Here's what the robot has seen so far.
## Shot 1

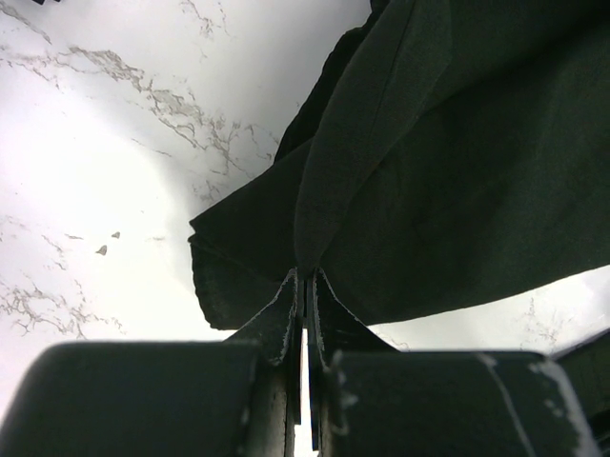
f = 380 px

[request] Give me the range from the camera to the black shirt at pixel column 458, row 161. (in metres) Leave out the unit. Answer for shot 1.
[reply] 0.199
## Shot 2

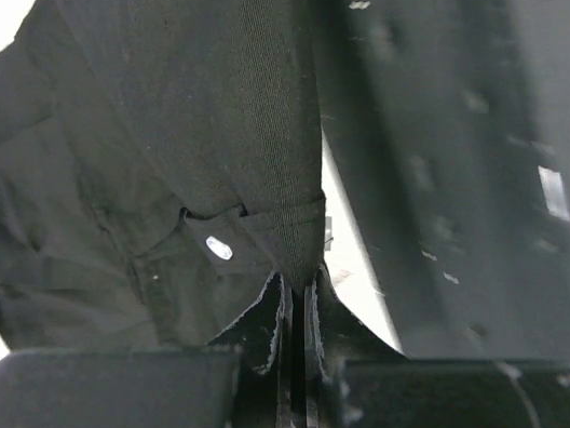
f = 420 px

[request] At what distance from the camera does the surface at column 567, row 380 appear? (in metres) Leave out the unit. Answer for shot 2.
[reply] 0.031
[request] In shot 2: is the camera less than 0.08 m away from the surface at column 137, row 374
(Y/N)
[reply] Y.
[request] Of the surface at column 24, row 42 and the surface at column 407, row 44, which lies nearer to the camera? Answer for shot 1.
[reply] surface at column 407, row 44
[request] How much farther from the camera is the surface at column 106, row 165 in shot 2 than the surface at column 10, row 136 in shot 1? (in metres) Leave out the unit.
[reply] 0.072
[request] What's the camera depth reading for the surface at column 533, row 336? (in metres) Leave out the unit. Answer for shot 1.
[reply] 0.256
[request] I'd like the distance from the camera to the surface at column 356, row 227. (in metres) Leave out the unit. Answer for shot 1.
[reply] 0.206
